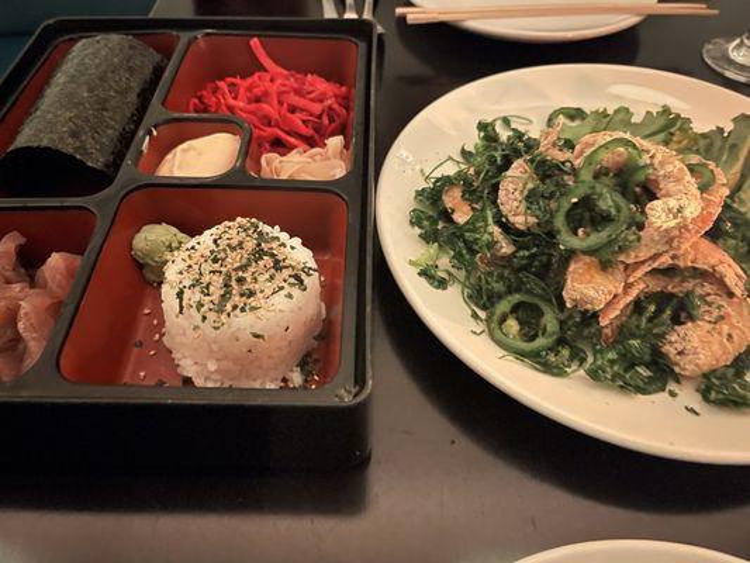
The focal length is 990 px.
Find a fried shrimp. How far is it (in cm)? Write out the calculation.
Pixel: (695, 334)
Endpoints: (612, 300), (749, 339)
Size in the image = sqrt((749 - 612)**2 + (339 - 300)**2) = 142 px
Physical size ~ 5.4 cm
Distance = focal length * physical size / size in the image = 990 * 5.4 / 142 = 37.6 cm
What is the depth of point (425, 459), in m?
0.372
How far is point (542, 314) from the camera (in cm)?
39.7
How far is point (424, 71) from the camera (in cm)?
56.4
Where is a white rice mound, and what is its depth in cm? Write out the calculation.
Pixel: (242, 306)
Endpoints: (227, 386), (258, 221)
Size in the image = sqrt((258 - 227)**2 + (386 - 221)**2) = 168 px
Physical size ~ 6.7 cm
Distance = focal length * physical size / size in the image = 990 * 6.7 / 168 = 39.5 cm
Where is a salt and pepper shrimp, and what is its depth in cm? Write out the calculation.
Pixel: (659, 183)
Endpoints: (609, 131), (681, 234)
Size in the image = sqrt((681 - 609)**2 + (234 - 131)**2) = 126 px
Physical size ~ 4.9 cm
Distance = focal length * physical size / size in the image = 990 * 4.9 / 126 = 38.5 cm
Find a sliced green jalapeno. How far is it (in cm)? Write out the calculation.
Pixel: (602, 203)
Endpoints: (557, 234), (625, 199)
Size in the image = sqrt((625 - 557)**2 + (234 - 199)**2) = 76 px
Physical size ~ 3.0 cm
Distance = focal length * physical size / size in the image = 990 * 3.0 / 76 = 39.1 cm
